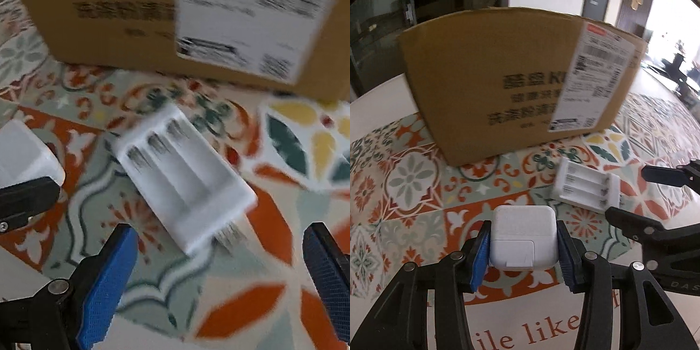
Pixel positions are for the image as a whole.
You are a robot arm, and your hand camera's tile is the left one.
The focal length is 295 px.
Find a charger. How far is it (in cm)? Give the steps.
Location: (185, 188)
Edges: (146, 202), (214, 150)
Size in the image = √((214 - 146)² + (202 - 150)²) = 86 px
Physical size ≈ 4.7 cm
Distance = focal length · physical size / size in the image = 295 · 4.7 / 86 = 16.1 cm
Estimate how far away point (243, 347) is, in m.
0.13
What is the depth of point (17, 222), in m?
0.10
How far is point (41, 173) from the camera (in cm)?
12.1
